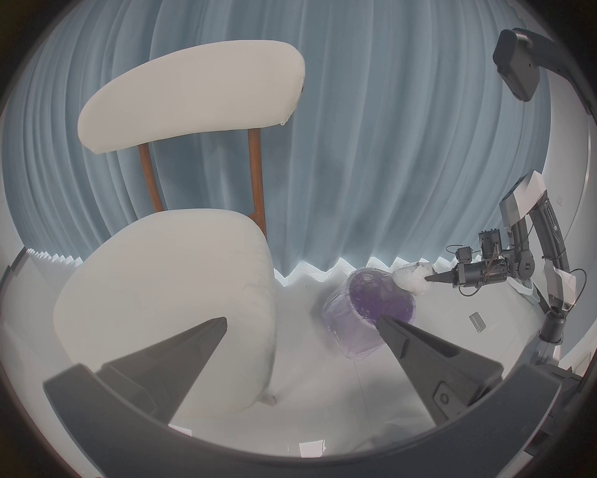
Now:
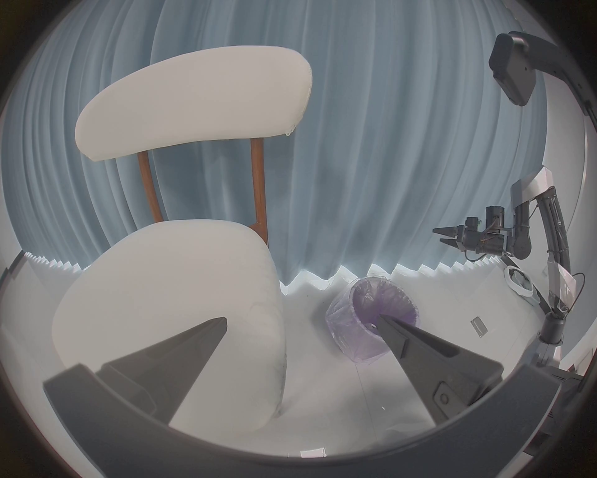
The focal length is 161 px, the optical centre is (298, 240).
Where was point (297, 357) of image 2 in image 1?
[294, 347]
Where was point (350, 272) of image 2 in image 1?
[349, 264]
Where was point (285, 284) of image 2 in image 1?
[284, 275]
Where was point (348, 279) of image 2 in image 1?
[347, 271]
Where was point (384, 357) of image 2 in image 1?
[380, 350]
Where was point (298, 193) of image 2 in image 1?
[296, 183]
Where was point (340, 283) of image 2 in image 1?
[339, 275]
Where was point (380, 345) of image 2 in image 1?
[375, 336]
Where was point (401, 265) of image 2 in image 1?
[401, 258]
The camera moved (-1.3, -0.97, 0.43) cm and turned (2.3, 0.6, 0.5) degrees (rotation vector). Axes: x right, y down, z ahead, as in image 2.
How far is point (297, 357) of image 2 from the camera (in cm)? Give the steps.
Same point in image 1: (294, 347)
Lens distortion: too large to triangulate
Estimated depth ~ 52.4 cm
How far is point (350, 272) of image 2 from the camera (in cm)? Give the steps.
Same point in image 1: (349, 264)
Lens distortion: small
With the camera's turn undone = (349, 264) rotated by (-2.3, -0.6, -0.5) degrees = (348, 270)
Shift in x = 348 - 350 = -2 px, too small to triangulate
Estimated depth ~ 90.0 cm
